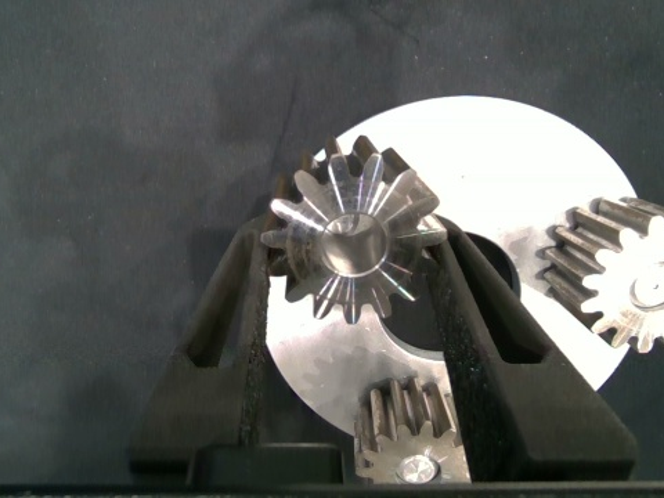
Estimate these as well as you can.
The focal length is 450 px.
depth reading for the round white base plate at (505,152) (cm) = 15
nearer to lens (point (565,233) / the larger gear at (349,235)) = larger gear at (349,235)
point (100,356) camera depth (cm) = 18
